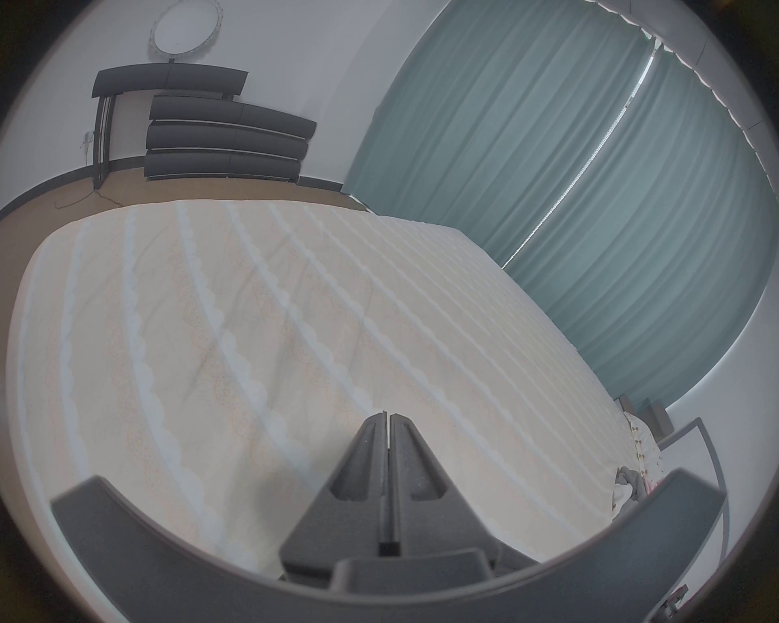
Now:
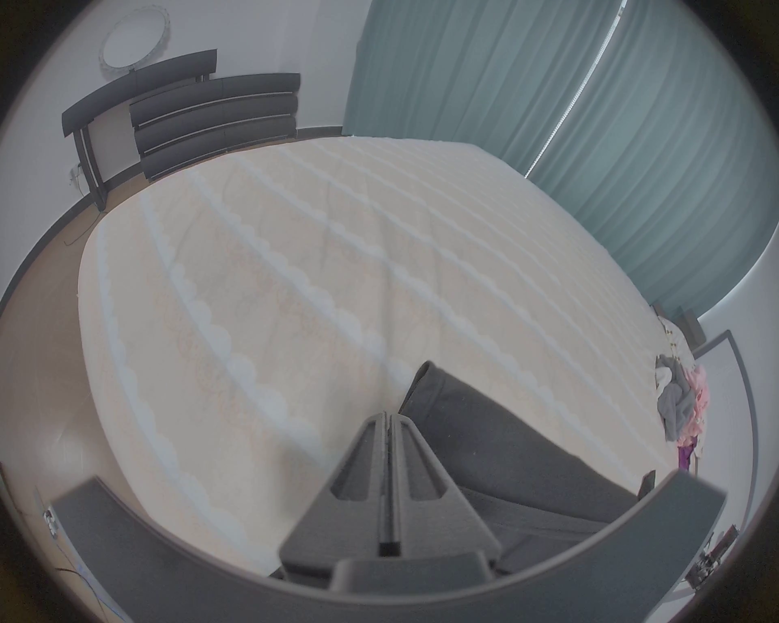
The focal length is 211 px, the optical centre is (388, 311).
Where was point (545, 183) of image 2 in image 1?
[523, 274]
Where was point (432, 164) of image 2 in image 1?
[399, 253]
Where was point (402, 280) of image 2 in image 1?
[278, 442]
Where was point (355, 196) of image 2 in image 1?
[276, 294]
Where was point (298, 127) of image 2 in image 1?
[301, 174]
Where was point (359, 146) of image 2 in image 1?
[324, 219]
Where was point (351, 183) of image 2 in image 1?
[281, 274]
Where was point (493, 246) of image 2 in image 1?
[435, 378]
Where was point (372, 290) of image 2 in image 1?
[232, 451]
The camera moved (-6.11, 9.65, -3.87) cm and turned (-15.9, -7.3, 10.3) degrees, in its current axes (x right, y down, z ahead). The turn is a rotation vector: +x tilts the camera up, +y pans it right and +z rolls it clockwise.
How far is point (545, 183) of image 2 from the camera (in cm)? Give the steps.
In image 1: (523, 274)
Lens distortion: too large to triangulate
Estimated depth ≈ 99.4 cm
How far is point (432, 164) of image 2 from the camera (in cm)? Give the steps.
In image 1: (399, 253)
Lens distortion: too large to triangulate
Estimated depth ≈ 43.9 cm
